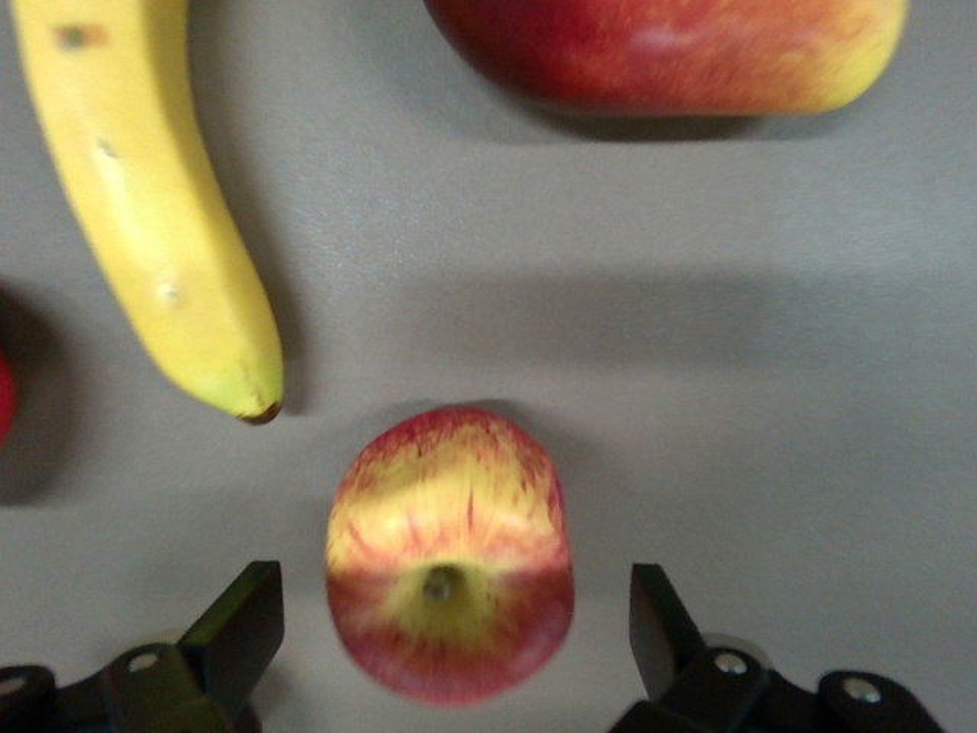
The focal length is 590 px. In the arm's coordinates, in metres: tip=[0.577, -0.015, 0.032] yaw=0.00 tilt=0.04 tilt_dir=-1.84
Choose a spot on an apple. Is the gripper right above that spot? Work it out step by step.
Apple: at (449, 573)
Going straight down, the gripper lands at: (456, 596)
Gap right in the image ~ 0.000 m
Gap up in the image ~ 0.016 m
Image right, in the arm's axes = (cos(yaw), sin(yaw)) = (cos(0.00), sin(0.00)) = (1.000, 0.000)
Image up, in the arm's axes = (-sin(yaw), cos(yaw)) = (0.000, 1.000)
Move = gap right * image right + gap up * image up = 0.000 * (1.000, 0.000) + 0.016 * (0.000, 1.000) = (0.000, 0.016) m
New position = tip + move = (0.577, -0.015) + (0.000, 0.016) = (0.577, 0.001) m
Distance to move = sqrt(0.000**2 + 0.016**2) = 0.016 m
Lined up (within 0.02 m)? 0.016 < 0.02, so yes
